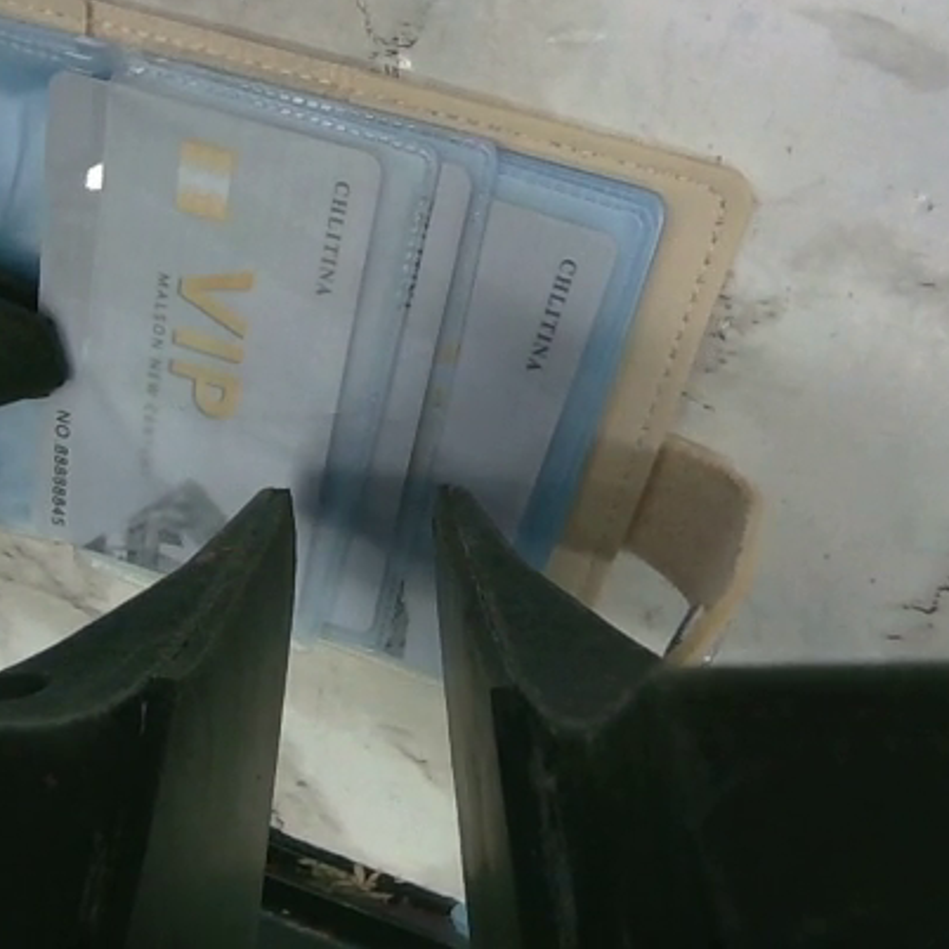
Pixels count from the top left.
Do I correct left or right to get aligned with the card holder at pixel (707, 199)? right
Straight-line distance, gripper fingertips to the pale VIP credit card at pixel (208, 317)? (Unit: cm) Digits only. 3.9
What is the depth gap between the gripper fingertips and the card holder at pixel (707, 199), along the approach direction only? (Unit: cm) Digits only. 2.1
